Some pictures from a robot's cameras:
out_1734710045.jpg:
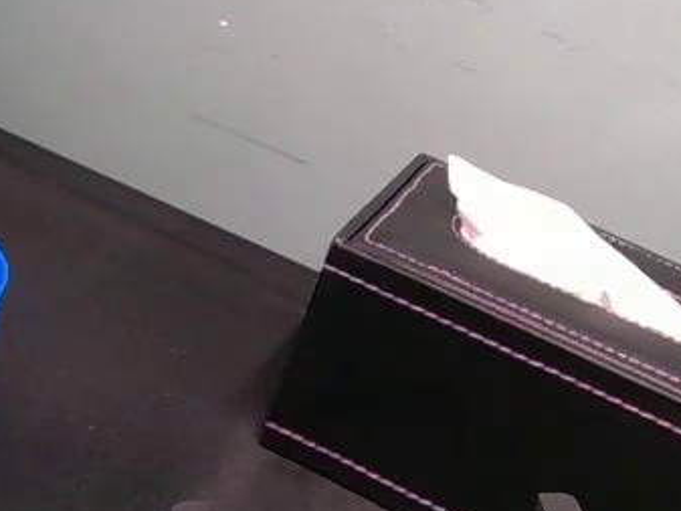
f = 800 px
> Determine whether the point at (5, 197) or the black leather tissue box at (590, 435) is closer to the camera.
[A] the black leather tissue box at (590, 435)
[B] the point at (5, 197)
[A] the black leather tissue box at (590, 435)
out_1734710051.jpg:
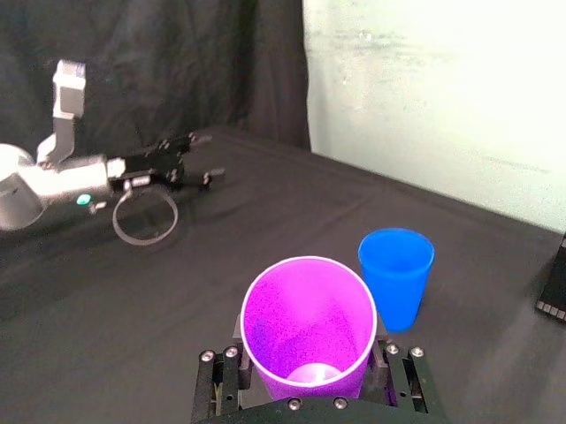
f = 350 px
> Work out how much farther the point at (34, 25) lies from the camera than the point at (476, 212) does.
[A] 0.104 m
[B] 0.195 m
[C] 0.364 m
[B] 0.195 m
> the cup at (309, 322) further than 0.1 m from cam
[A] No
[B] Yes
[B] Yes
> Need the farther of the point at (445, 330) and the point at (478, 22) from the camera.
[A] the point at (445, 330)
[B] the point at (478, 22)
[B] the point at (478, 22)
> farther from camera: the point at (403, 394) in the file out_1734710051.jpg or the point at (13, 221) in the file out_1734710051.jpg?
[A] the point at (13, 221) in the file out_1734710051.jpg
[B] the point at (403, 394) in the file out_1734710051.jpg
[A] the point at (13, 221) in the file out_1734710051.jpg
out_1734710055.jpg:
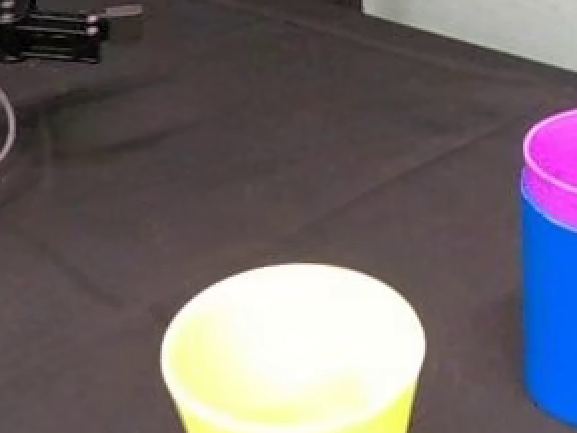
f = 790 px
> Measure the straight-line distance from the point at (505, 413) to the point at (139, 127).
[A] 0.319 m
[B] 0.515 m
[A] 0.319 m
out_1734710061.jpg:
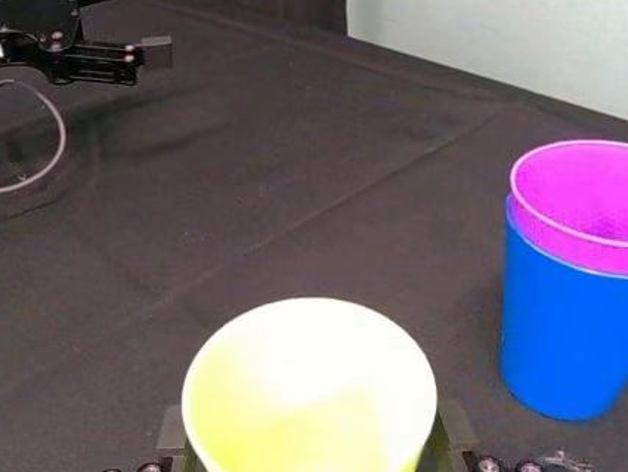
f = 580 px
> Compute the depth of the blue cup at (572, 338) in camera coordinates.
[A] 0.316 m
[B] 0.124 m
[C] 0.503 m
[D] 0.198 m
[D] 0.198 m
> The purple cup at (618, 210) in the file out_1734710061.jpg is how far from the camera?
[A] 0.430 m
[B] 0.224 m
[B] 0.224 m
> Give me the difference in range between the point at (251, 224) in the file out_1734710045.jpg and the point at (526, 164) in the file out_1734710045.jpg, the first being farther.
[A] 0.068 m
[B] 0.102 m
[B] 0.102 m
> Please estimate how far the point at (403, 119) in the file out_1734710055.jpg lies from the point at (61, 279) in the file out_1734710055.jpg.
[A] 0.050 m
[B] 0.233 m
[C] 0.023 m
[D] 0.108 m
[B] 0.233 m
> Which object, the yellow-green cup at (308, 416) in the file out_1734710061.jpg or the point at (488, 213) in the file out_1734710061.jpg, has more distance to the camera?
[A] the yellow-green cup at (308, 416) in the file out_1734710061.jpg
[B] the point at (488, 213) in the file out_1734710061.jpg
[B] the point at (488, 213) in the file out_1734710061.jpg
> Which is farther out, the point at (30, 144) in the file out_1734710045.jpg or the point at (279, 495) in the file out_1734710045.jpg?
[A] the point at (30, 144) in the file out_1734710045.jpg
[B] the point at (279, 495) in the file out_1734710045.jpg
[A] the point at (30, 144) in the file out_1734710045.jpg
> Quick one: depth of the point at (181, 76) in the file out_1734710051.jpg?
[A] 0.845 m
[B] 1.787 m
[A] 0.845 m
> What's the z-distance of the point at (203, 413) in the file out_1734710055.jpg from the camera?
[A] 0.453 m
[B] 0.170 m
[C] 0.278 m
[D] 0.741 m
[B] 0.170 m
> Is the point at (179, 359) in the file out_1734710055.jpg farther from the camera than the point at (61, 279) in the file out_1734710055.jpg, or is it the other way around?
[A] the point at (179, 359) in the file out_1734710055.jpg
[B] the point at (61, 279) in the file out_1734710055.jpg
[B] the point at (61, 279) in the file out_1734710055.jpg
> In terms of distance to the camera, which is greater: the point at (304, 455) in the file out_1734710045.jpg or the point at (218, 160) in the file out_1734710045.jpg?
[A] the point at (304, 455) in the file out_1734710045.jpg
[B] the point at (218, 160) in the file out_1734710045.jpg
[B] the point at (218, 160) in the file out_1734710045.jpg
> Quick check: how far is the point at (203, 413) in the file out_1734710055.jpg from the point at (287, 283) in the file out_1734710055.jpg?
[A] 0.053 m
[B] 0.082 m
[A] 0.053 m
